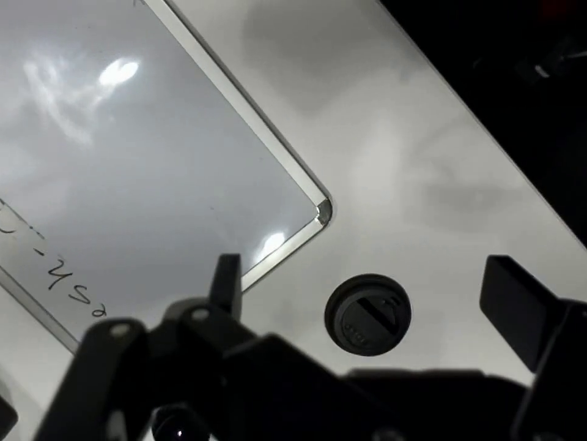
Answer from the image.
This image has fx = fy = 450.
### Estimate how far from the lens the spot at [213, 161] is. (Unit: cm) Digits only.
39

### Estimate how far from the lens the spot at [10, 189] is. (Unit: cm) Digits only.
39

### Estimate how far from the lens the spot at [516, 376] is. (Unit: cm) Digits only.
45

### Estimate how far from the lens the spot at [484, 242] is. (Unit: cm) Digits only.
41

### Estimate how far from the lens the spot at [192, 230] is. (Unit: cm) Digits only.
40

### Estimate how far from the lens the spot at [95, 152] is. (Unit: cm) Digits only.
38

